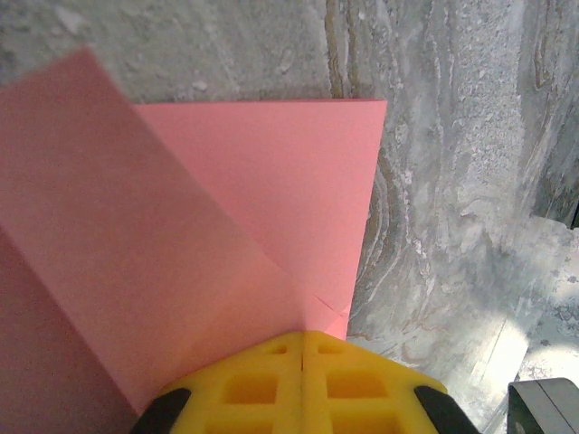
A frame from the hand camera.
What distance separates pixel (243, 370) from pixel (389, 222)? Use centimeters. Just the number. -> 6.1
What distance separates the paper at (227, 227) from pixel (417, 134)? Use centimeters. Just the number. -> 6.6
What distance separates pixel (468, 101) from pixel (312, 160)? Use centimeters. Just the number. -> 7.6
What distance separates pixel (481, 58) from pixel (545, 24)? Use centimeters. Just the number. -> 6.1
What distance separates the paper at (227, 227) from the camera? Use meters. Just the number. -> 0.064
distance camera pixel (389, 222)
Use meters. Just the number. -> 0.107
